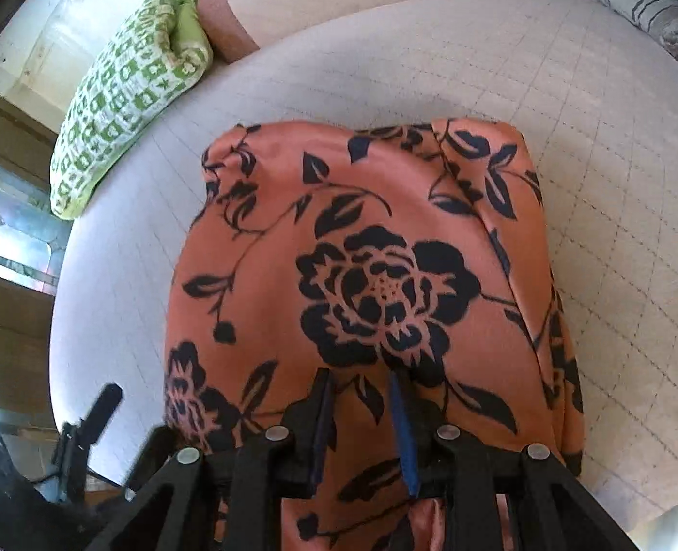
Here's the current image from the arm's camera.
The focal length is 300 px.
**Is it the surface at (600,246) or the surface at (555,462) that's farther from the camera?**
the surface at (600,246)

**Checking: how far is the surface at (545,309) from my camera right now?**
~9.0 cm

**Find out if the surface at (569,208) is farther than 26 cm from the camera
True or false?**
false

**Depth to the surface at (453,321), please.**
~10.2 cm

**What's the range from the camera to the surface at (317,137)?**
~15.8 cm

**At what distance from the camera does the surface at (148,289) appear?**
~27.9 cm

